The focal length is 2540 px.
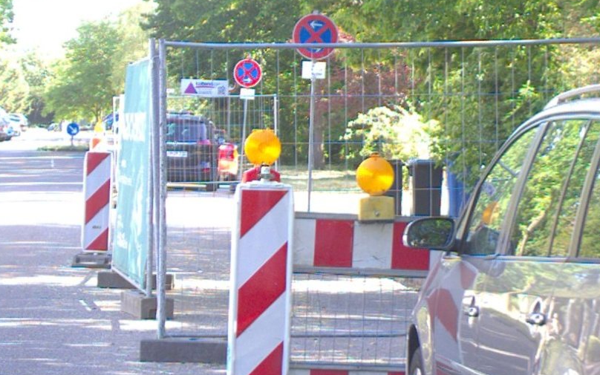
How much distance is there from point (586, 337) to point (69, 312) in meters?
12.5

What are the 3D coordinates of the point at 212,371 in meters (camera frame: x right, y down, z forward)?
(-0.53, 1.11, 15.45)

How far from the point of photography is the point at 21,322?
18723 millimetres

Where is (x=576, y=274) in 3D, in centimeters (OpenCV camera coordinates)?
(85, 27, 786)

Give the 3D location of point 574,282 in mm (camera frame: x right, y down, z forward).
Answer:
(845, 291, 7869)

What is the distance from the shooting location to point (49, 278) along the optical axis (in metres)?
24.0

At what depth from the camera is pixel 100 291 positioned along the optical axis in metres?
22.2

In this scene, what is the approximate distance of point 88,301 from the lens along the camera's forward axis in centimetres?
2107

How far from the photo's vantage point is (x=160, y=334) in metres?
18.2

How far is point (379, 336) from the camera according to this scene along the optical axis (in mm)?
18422

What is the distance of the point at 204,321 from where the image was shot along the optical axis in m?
19.2

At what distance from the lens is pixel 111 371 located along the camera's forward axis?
1532cm

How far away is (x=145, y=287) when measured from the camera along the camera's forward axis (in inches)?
892

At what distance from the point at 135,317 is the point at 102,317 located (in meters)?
0.26
